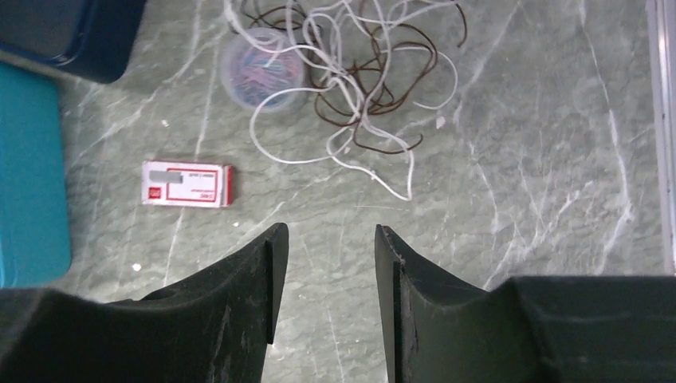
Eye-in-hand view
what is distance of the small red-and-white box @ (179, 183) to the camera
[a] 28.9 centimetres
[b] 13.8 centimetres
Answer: a
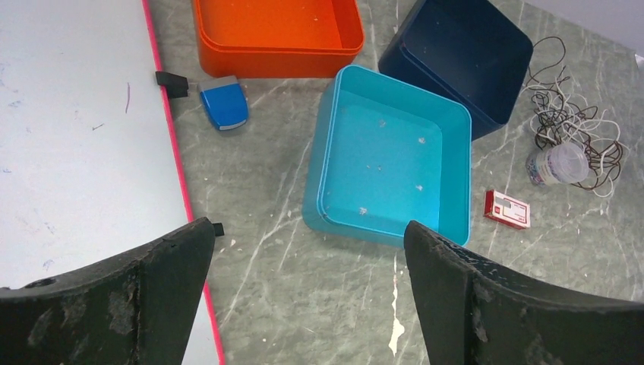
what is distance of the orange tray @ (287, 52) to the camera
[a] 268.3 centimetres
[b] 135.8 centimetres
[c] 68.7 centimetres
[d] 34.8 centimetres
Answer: d
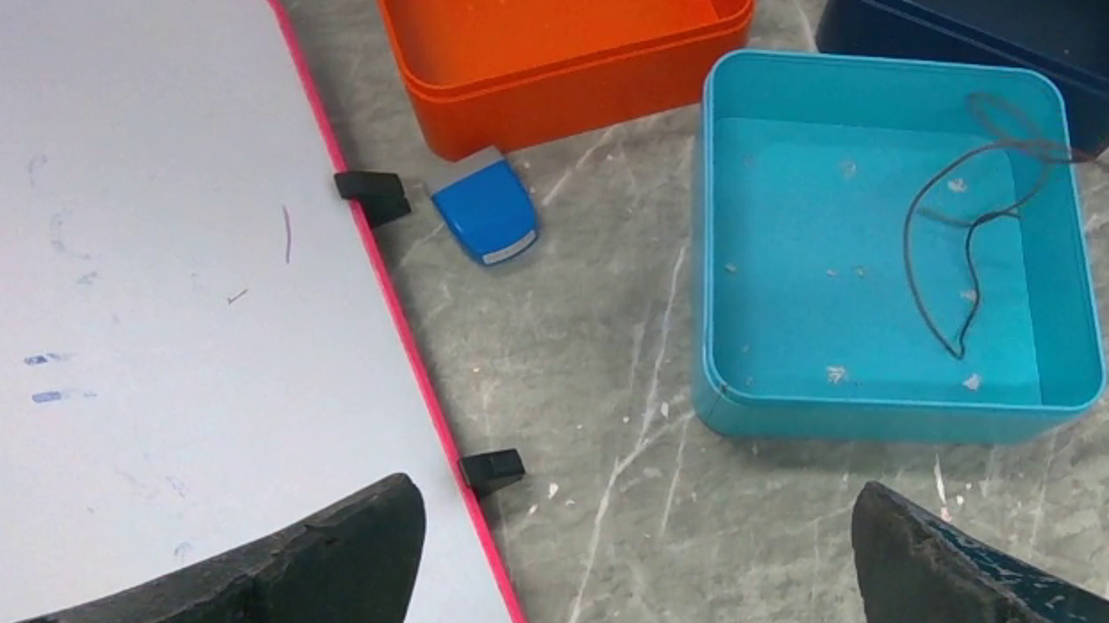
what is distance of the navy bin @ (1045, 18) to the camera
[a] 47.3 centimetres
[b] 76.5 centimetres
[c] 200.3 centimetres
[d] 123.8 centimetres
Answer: a
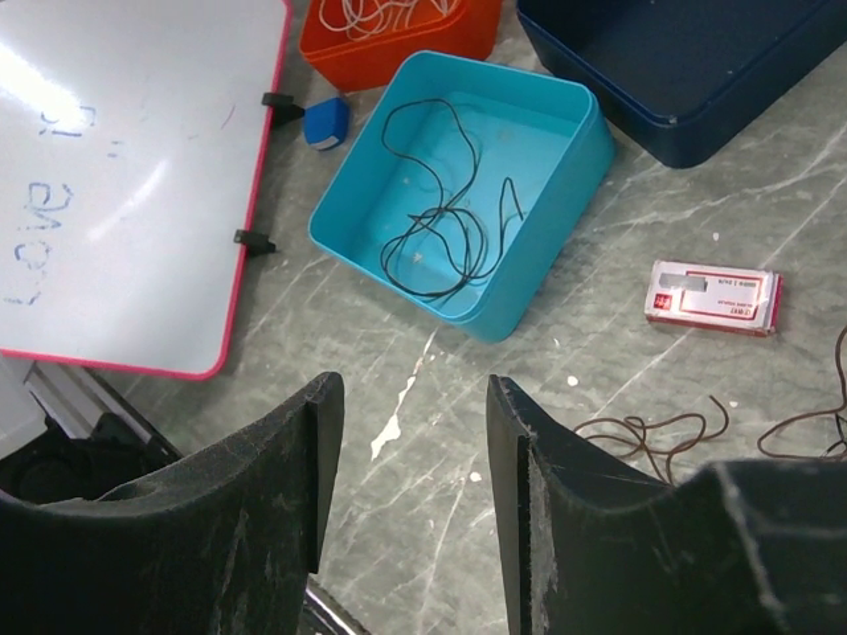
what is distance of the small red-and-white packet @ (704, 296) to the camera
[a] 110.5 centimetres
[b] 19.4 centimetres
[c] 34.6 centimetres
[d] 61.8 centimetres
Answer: c
